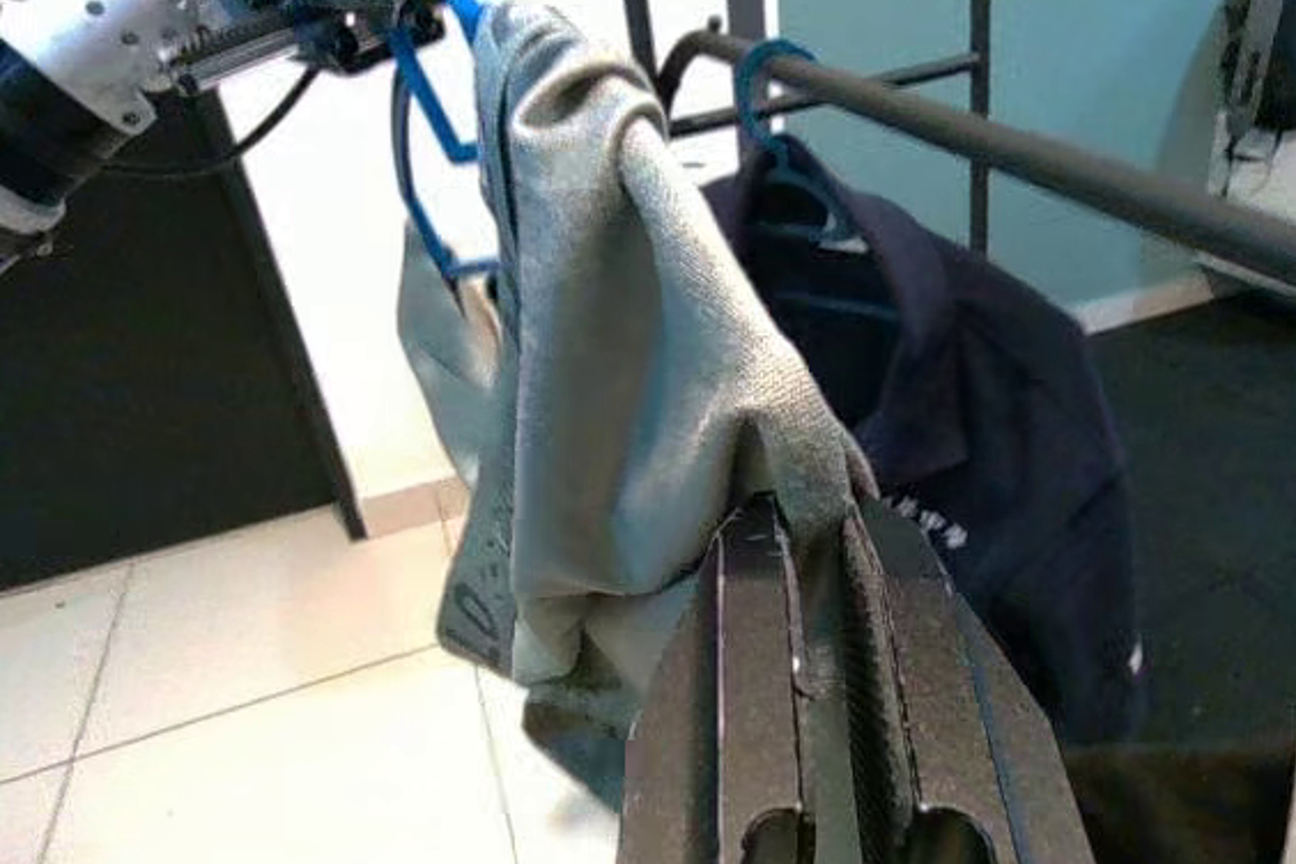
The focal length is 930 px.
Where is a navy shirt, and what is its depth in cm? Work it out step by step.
Pixel: (961, 380)
Opposite edges: (839, 183), (1141, 666)
Apparent size = √((1141 - 839)² + (666 - 183)²) = 570 px
Actual size ≈ 32.7 cm
Distance = focal length × actual size / apparent size = 930 × 32.7 / 570 = 53.4 cm
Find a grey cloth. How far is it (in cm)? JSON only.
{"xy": [646, 398], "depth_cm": 12.3}
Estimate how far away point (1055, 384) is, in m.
0.48
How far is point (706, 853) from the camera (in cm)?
6.2
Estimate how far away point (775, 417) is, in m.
0.10
